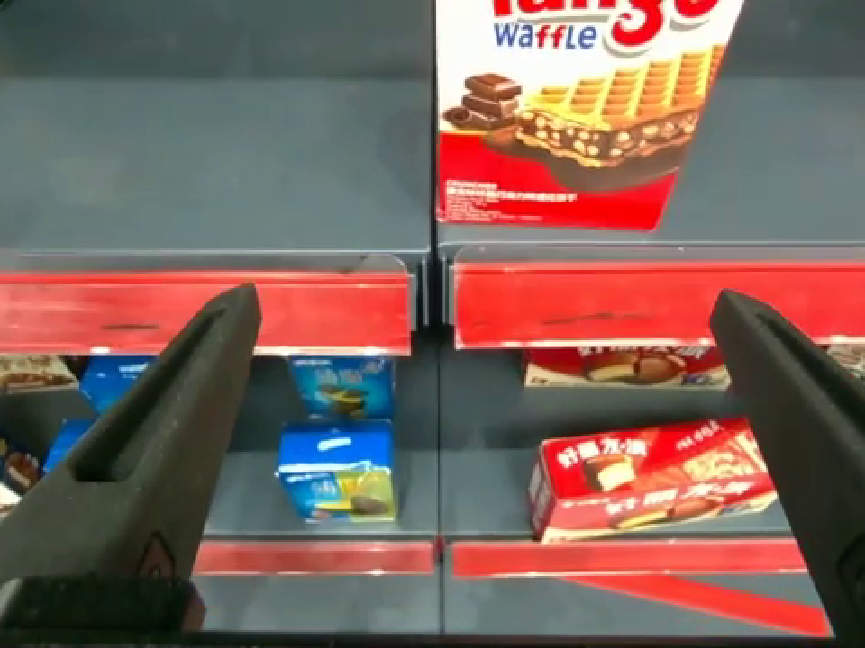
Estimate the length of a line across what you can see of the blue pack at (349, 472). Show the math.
Physical size ≈ 9.7 cm
Endpoints: (276, 474), (391, 471)
Size in the image = sqrt((391 - 276)^2 + (474 - 471)^2) = 115 px
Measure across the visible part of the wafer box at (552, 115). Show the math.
Physical size ≈ 9.6 cm
Endpoints: (438, 115), (700, 115)
Size in the image = 700 - 438 = 262 px
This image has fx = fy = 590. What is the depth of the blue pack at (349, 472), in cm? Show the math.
Distance = focal length * physical size / size in the image = 590 * 9.7 / 115 = 49.8 cm
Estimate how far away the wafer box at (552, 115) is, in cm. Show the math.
Distance = focal length * physical size / size in the image = 590 * 9.6 / 262 = 21.6 cm
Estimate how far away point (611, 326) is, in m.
0.265
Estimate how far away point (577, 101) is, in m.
0.210
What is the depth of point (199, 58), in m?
0.349
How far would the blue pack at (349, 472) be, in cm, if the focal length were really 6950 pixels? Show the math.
Distance = focal length * physical size / size in the image = 6950 * 9.7 / 115 = 586.2 cm
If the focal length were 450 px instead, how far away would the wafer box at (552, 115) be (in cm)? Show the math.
Distance = focal length * physical size / size in the image = 450 * 9.6 / 262 = 16.5 cm
